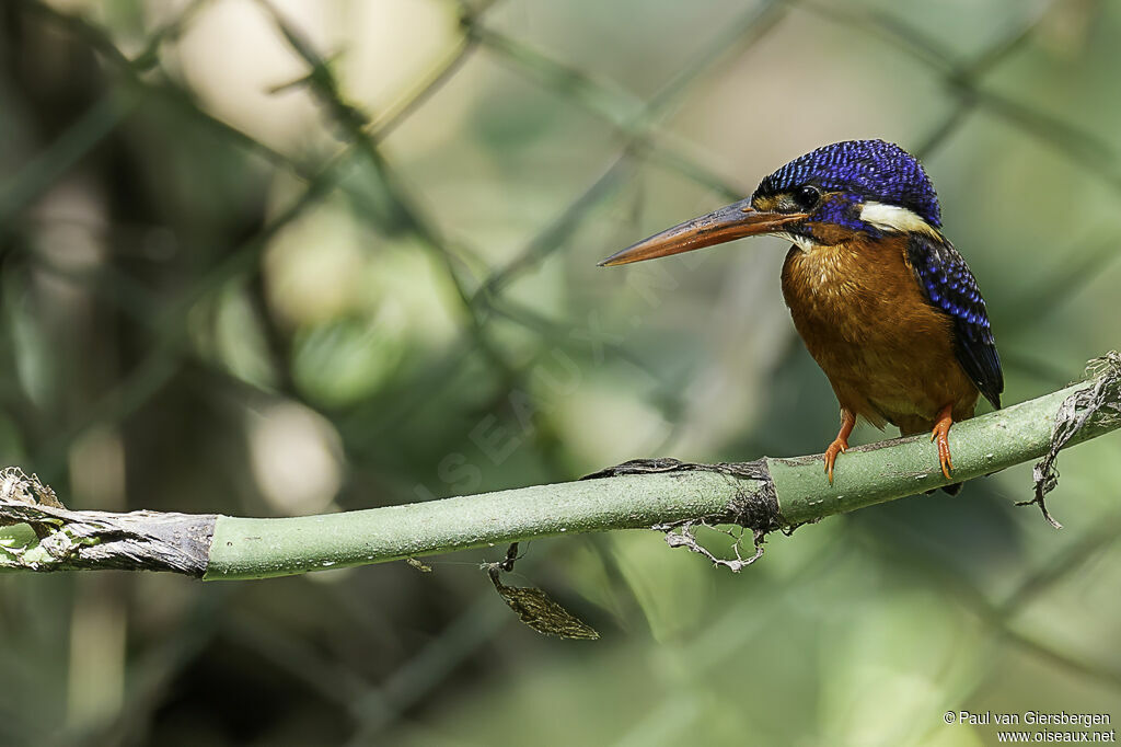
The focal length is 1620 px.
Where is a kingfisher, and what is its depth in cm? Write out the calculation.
Location: (866, 288)
Edges: (772, 174), (973, 413)
Size in pixels = √((973 − 772)² + (413 − 174)²) = 312 px
Physical size ≈ 6.6 cm
Depth = focal length × physical size / size in pixels = 1620 × 6.6 / 312 = 34.3 cm
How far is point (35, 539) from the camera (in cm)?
27.8
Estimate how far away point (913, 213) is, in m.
0.346
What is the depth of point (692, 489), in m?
0.296
